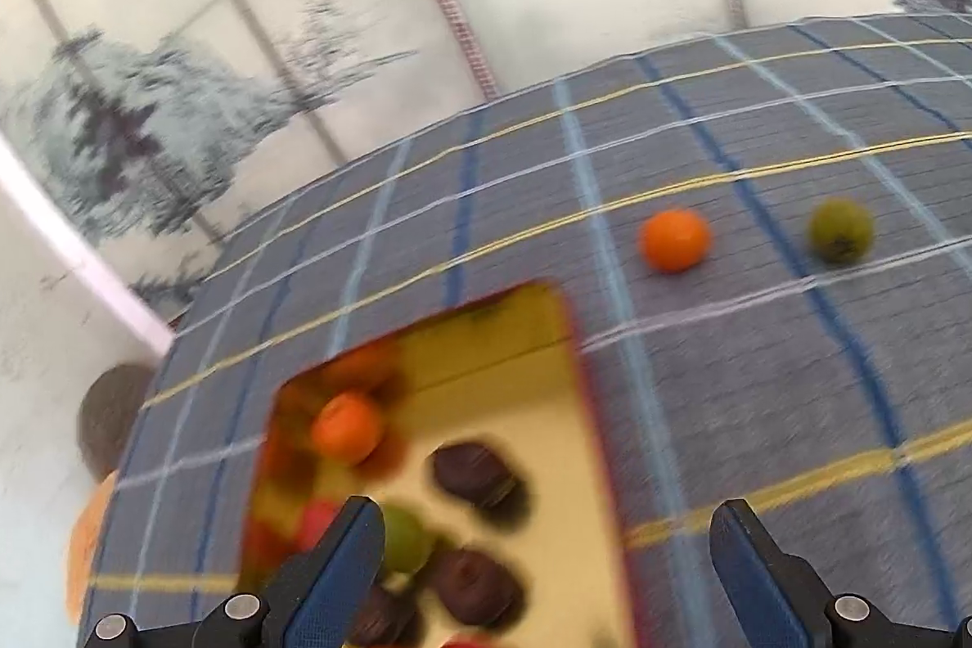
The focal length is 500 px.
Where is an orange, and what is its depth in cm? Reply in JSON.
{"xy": [676, 236], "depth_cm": 26.0}
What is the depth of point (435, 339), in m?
0.26
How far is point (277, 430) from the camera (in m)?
0.25
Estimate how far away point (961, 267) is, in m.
0.21
